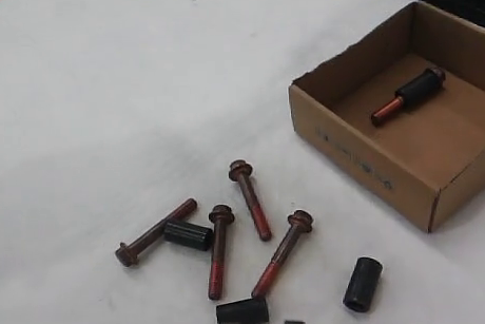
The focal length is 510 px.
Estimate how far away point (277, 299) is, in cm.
35.8
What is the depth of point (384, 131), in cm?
43.0
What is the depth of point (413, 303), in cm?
34.4
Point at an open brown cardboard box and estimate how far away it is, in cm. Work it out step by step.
Location: (363, 158)
Opposite edges: (361, 184), (483, 29)
Size in the image = √((483 − 361)² + (184 − 29)²) = 197 px
Real size ≈ 16.1 cm
Depth = focal length × real size / size in the image = 510 × 16.1 / 197 = 41.7 cm
